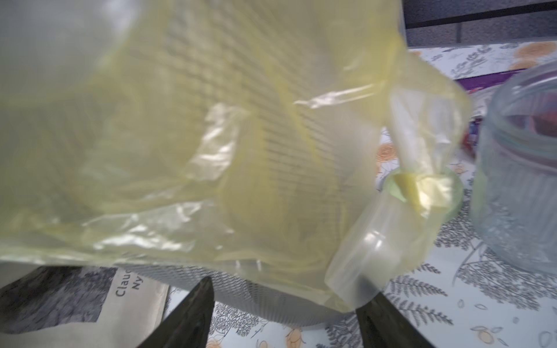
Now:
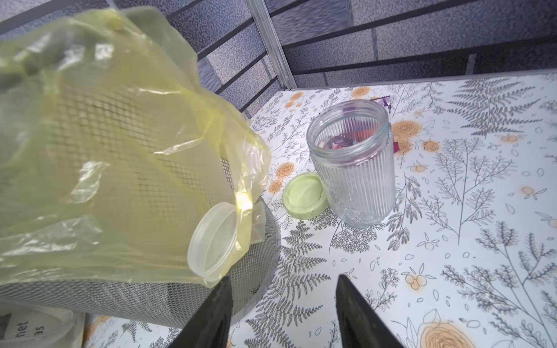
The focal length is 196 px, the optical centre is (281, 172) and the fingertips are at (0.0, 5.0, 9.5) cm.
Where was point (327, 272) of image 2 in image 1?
[447, 313]
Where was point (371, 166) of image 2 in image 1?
out of view
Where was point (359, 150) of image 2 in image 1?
out of view
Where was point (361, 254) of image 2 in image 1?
[519, 311]
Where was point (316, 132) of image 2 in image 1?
[504, 102]
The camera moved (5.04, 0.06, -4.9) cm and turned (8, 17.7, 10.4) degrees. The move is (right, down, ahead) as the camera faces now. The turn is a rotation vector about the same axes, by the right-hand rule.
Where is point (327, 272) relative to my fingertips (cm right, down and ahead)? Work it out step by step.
In image 1: (447, 313)
Lens distortion: small
Corrected for the turn = (447, 313) rotated by (-8, -17.7, -10.4) degrees = (393, 299)
Disparity in x = 393 - 327 = 66 px
Pixels from centre = 393 - 281 = 112 px
Depth = (focal length * move right - pixels from centre * move ahead) / disparity = (196 * 5.04 - 112 * (-4.9)) / 66 = (987.84 - (-548.8)) / 66 = 1536.64 / 66 = 23.3 cm
Right of the camera ~ 5.5 cm
Down from the camera ~ 11.1 cm
Offset = (right, down, depth) - fingertips = (5.5, 11.1, 23.3) - (0.0, 5.0, 9.5) = (5.5, 6.1, 13.8) cm
If I closed now, would that point be between the fingertips? no
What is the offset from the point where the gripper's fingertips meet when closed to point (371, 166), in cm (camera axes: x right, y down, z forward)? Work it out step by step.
In image 1: out of view, so can't triangulate
Depth ~ 17.7 cm
Right of the camera = (x - centre x) * depth / focal length = (371 - 281) * 17.7 / 196 = 8.1 cm
Down from the camera = (y - centre y) * depth / focal length = (166 - 172) * 17.7 / 196 = -0.5 cm
Offset = (right, down, depth) - fingertips = (8.1, -0.5, 17.7) - (0.0, 5.0, 9.5) = (8.1, -5.5, 8.2) cm
If I closed now, would that point be between the fingertips? no
